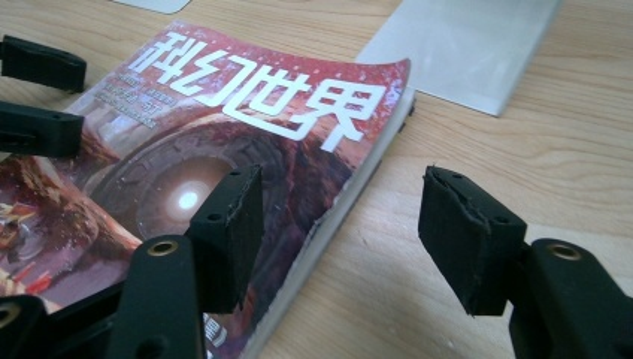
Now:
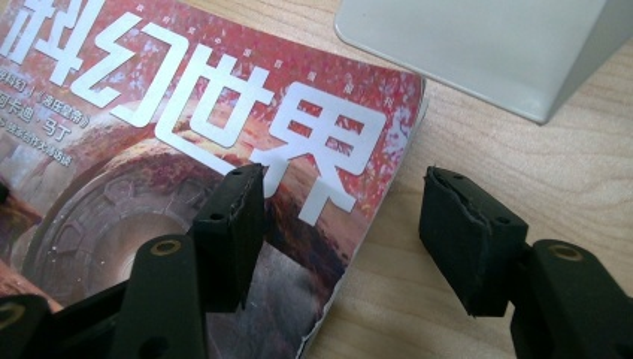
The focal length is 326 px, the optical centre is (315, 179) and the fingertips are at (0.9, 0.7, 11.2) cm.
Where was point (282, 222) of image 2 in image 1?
[308, 152]
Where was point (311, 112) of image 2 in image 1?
[336, 92]
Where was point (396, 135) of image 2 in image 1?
[392, 94]
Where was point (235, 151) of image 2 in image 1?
[279, 117]
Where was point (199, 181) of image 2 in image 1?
[249, 136]
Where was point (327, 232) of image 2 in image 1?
[341, 154]
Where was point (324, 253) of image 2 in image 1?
[338, 167]
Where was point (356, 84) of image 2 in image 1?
[367, 75]
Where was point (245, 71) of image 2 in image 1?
[293, 76]
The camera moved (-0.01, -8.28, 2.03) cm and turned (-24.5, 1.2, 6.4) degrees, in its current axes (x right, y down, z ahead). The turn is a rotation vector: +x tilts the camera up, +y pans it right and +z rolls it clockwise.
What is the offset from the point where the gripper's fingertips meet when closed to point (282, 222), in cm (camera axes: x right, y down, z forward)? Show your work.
Same point in image 1: (308, 152)
Lens distortion: small
Without the rotation = (308, 152) rotated by (24.5, -1.2, -6.4) degrees = (288, -2)
Parallax in y = -2 - 222 = -224 px
Pixels from centre = -2 - 179 = -181 px
Depth = (focal length × move down - pixels from centre × move ahead) / parallax = (326 × (-8.28) - (-181) × 2.03) / (-224) = (-2699.28 - (-367.43)) / (-224) = -2331.85 / (-224) = 10.4 cm
Right of the camera = (x - centre x) × depth / focal length = (282 - 315) × 10.4 / 326 = -1.1 cm
Down from the camera = (y - centre y) × depth / focal length = (222 - 179) × 10.4 / 326 = 1.4 cm
Offset = (right, down, depth) - fingertips = (-1.1, 1.4, 10.4) - (0.9, 0.7, 11.2) = (-2.0, 0.7, -0.8) cm
Is that point where the fingertips would close? yes
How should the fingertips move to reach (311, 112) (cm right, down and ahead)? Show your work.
Same point in image 1: (336, 92)
Lens distortion: small
Without the rotation = (336, 92) rotated by (24.5, -1.2, -6.4) degrees = (312, -91)
Parallax in y = -91 - 112 = -203 px
Pixels from centre = -91 - 179 = -270 px
Depth = (focal length × move down - pixels from centre × move ahead) / parallax = (326 × (-8.28) - (-270) × 2.03) / (-203) = (-2699.28 - (-548.1)) / (-203) = -2151.18 / (-203) = 10.6 cm
Right of the camera = (x - centre x) × depth / focal length = (311 - 315) × 10.6 / 326 = -0.1 cm
Down from the camera = (y - centre y) × depth / focal length = (112 - 179) × 10.6 / 326 = -2.2 cm
Offset = (right, down, depth) - fingertips = (-0.1, -2.2, 10.6) - (0.9, 0.7, 11.2) = (-1.0, -2.9, -0.6) cm
Is that point where the fingertips would close? no
